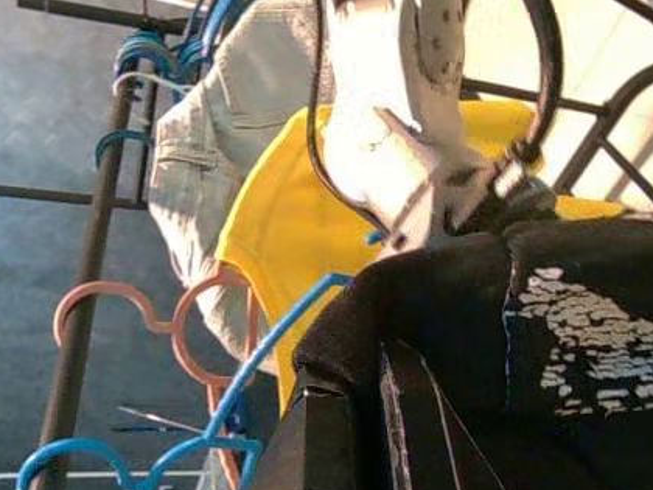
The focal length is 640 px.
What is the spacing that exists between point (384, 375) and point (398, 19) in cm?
21.7

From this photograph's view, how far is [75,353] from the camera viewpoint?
430 millimetres

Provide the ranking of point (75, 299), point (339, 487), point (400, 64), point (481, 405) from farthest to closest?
point (75, 299) → point (400, 64) → point (481, 405) → point (339, 487)

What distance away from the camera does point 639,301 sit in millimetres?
113

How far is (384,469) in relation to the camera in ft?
0.245

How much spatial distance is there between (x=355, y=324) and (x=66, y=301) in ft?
1.308

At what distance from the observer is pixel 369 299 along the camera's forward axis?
107 mm

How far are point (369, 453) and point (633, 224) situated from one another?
7.8 cm

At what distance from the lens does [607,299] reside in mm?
114

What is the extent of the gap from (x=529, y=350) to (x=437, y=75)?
191mm

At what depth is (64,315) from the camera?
0.447m

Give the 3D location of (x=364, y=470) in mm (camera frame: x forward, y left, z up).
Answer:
(74, -4, -27)

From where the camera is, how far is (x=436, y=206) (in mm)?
252

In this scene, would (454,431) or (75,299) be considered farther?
(75,299)

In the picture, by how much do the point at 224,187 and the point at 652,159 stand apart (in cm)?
83.7

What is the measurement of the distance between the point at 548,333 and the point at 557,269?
0.50 inches

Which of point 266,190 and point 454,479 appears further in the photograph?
point 266,190

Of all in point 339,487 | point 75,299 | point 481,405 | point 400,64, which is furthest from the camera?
point 75,299

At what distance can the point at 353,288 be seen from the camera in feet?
0.363

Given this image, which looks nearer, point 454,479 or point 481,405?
point 454,479

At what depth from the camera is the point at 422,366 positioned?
8.7 centimetres

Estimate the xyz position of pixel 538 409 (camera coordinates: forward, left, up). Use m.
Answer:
(0.110, -0.037, -0.029)

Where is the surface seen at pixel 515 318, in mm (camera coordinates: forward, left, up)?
(112, -33, -13)
